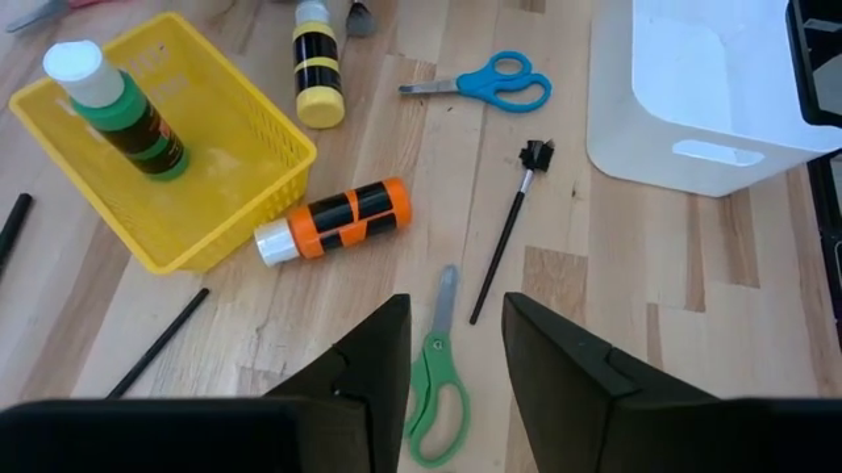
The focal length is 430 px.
Scanning the photo from the right edge inward, does the orange bottle located at [332, 224] show up later than the green bottle located at [109, 103]? Answer: no
After a quarter turn clockwise of the image, which of the white cap located at [76, 66] or the orange bottle located at [332, 224] lies closer to the right edge? Answer: the white cap
In the camera image, which way should you move to go from the green bottle located at [109, 103] toward the green scissors, left or right? Answer: right
Tapping the white cap located at [76, 66] on its left side as the camera sees it: will that move the white cap located at [76, 66] away from the green scissors? Answer: no
